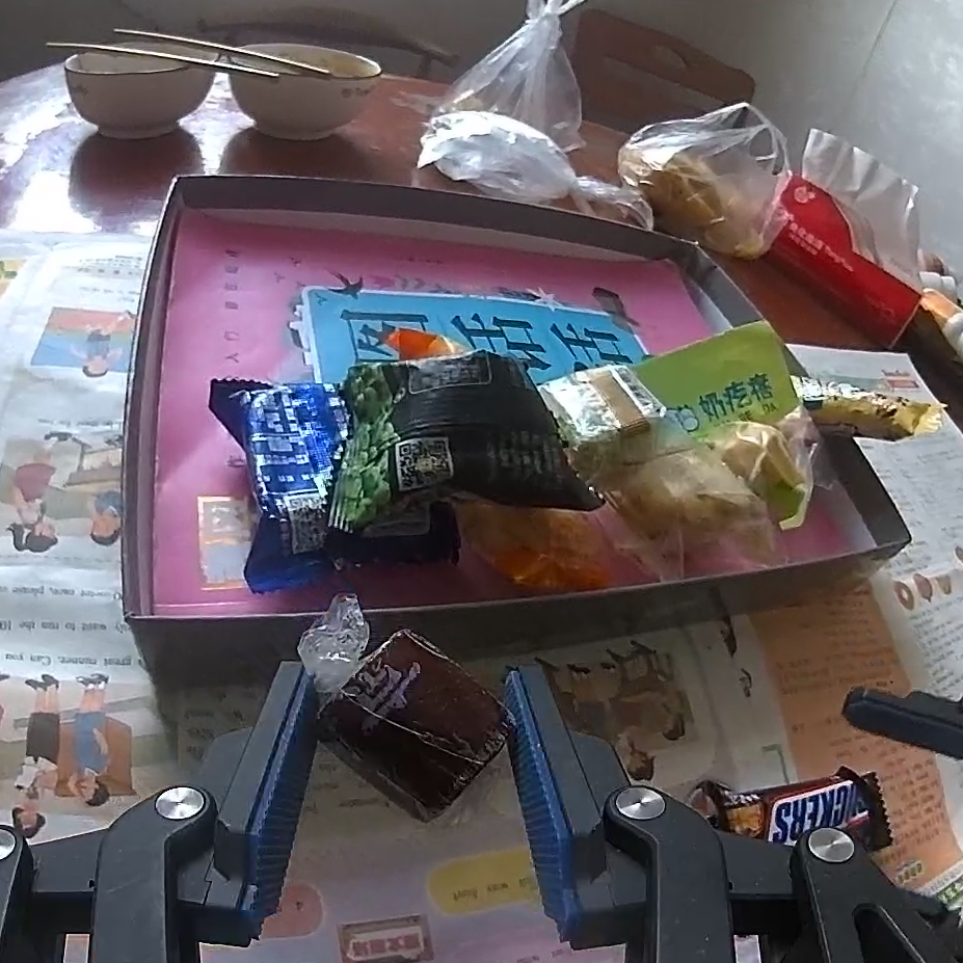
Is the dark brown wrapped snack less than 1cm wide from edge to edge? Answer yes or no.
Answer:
No
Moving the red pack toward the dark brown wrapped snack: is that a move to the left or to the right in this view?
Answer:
left
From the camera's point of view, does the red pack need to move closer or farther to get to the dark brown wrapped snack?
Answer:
closer
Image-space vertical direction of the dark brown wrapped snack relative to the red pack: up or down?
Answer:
down
